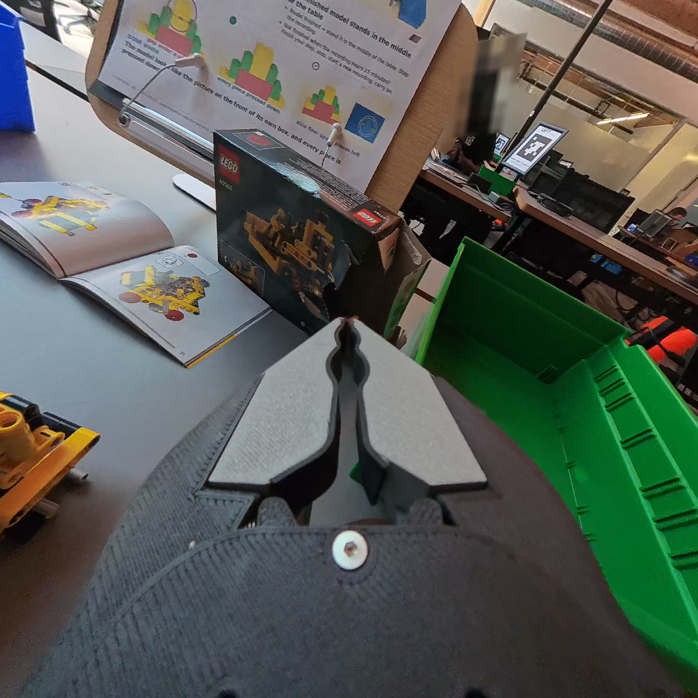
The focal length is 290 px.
Query: Looking at this photo, what's the depth of the dark set box at (294, 241) (millimetres)?
Result: Around 222mm
Query: Looking at this photo, what's the depth of the open instruction booklet at (151, 279) (millimetres)?
Result: Around 232mm
Query: Looking at this photo, what's the depth of pixel (120, 221) (millimetres)?
Result: Around 254mm
Query: Looking at this photo, what's the depth of the green bin at (566, 377) (millimetres)?
Result: Around 359mm
Query: Looking at this photo, what's the depth of pixel (277, 112) (millimetres)?
Result: Around 279mm
